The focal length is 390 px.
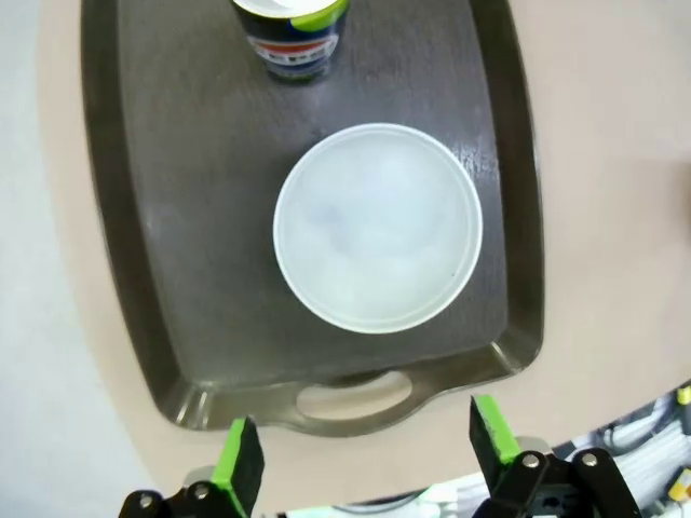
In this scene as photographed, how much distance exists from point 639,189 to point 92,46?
48.3 cm

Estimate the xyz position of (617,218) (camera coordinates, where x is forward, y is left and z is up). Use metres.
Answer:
(0.306, -0.268, 0.047)

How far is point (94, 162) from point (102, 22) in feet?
0.324

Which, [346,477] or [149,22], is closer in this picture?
[149,22]

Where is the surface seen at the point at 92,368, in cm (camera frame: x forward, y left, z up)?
(25.3, 18.7, -7.7)

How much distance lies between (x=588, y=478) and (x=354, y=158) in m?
0.204

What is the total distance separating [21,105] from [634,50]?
53.7cm

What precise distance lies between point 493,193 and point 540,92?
0.317ft

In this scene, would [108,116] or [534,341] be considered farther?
[534,341]

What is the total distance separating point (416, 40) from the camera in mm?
229

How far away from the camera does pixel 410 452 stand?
1.063 ft

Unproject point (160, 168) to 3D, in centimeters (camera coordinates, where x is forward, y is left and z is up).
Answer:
(22.6, 11.2, 6.3)

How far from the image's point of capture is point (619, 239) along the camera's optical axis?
0.313 m

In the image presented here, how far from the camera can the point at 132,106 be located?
211 millimetres

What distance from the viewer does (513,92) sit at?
0.786ft

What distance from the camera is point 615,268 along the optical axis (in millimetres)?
321

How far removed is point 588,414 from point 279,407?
0.354m

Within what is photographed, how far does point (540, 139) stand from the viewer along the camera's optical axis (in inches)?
10.63

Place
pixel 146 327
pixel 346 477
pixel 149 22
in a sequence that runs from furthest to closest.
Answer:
pixel 346 477, pixel 146 327, pixel 149 22

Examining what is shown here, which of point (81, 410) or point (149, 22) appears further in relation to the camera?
point (81, 410)

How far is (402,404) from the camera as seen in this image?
0.294 meters

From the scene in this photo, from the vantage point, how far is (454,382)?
287mm

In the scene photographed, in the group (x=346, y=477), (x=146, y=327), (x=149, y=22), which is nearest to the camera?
(x=149, y=22)
